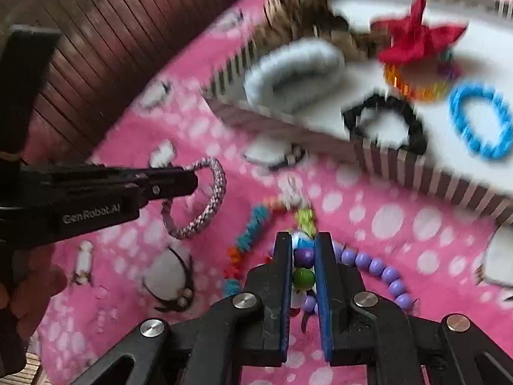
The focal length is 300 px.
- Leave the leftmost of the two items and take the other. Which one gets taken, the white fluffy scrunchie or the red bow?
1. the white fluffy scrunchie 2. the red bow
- 2.
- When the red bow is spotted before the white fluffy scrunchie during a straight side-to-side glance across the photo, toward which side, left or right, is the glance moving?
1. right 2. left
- 2.
